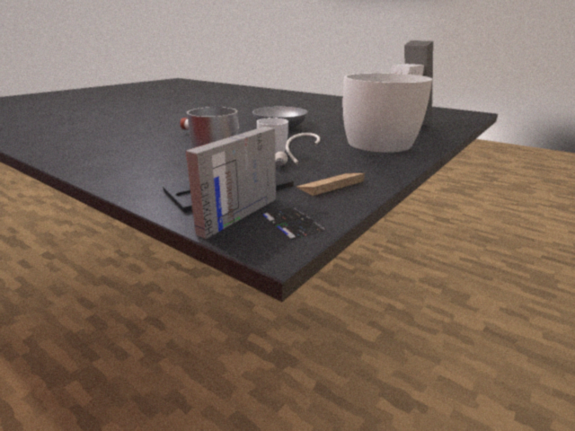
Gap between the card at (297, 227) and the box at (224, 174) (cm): 1.7 centimeters
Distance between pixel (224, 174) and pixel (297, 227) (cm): 12.3 centimeters
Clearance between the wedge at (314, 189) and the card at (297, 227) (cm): 5.7 centimeters
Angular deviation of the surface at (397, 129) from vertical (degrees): 10°
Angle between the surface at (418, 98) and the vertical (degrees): 2°
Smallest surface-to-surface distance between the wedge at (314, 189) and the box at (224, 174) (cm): 6.0 centimeters
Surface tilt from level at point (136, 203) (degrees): 0°
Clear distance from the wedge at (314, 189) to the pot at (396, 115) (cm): 16.3 centimeters
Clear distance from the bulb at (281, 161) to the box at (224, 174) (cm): 13.5 centimeters
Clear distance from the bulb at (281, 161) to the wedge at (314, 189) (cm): 8.7 centimeters
